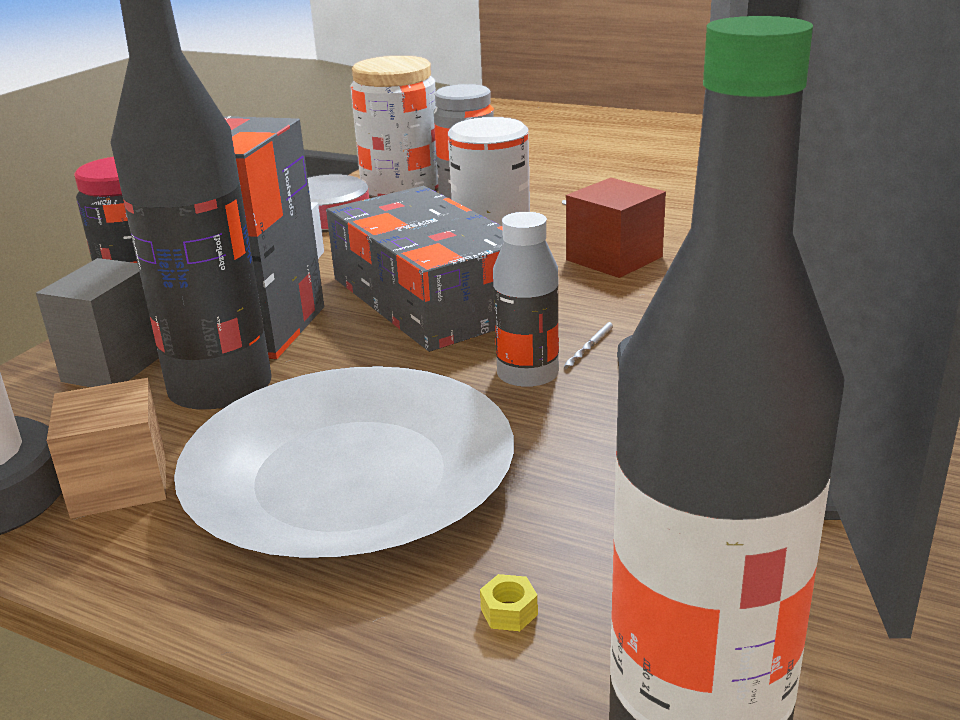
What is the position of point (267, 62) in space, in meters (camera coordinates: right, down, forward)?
(-1.266, -1.773, 5.904)

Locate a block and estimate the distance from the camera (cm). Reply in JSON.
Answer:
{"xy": [107, 447], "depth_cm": 58.0}

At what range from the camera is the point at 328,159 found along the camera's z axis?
8.909 ft

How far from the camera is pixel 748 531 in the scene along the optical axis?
330 mm

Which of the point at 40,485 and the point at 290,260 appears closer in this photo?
the point at 40,485

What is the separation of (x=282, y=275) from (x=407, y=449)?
20.0 centimetres

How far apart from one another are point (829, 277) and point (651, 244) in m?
0.43

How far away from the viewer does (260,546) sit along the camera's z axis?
0.53m

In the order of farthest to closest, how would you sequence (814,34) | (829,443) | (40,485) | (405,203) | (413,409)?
(405,203) → (413,409) → (40,485) → (814,34) → (829,443)

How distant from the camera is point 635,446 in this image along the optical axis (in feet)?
1.11

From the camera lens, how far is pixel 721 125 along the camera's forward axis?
0.29 metres

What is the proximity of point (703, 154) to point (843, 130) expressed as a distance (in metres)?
0.16

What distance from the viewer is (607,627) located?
49.6cm

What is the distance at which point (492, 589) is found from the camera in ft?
1.65

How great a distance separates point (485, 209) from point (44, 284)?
2.58 meters

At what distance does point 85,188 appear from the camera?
77.6 centimetres

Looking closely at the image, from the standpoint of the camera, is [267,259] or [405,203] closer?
[267,259]

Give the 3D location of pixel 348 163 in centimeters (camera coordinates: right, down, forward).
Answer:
(-35.7, -53.4, 269.1)
